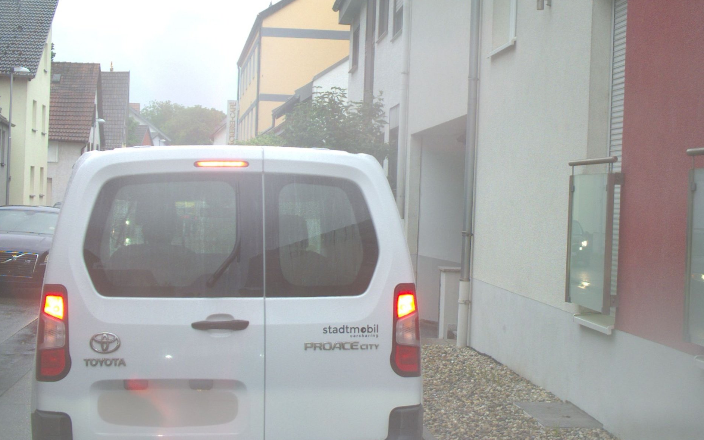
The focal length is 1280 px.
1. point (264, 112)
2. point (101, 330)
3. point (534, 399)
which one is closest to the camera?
point (101, 330)

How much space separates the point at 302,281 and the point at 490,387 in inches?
227

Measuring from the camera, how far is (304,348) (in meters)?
5.49

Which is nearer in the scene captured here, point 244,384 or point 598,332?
point 244,384

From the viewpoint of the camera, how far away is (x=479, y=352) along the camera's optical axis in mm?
13542

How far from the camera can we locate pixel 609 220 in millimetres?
9402

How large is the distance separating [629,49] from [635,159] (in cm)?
115

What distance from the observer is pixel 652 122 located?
810cm

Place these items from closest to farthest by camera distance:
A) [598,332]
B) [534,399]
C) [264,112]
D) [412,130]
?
[598,332] < [534,399] < [412,130] < [264,112]

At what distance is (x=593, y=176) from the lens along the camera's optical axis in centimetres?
950

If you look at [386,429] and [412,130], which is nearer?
[386,429]

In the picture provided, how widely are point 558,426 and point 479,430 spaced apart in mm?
592

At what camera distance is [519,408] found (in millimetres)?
9688

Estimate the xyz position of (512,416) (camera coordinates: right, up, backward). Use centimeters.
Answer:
(117, -142, -932)

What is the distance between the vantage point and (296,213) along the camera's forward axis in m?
5.57

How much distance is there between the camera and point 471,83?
15117 mm

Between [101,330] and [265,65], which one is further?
[265,65]

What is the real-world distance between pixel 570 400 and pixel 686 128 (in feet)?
10.3

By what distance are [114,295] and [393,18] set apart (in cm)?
2001

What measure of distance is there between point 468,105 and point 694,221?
26.9ft

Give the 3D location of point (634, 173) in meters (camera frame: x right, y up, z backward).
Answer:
(1.87, 0.30, -8.47)

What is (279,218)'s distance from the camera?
18.4ft

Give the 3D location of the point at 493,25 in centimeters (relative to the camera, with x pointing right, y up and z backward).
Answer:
(153, 208, -1381)
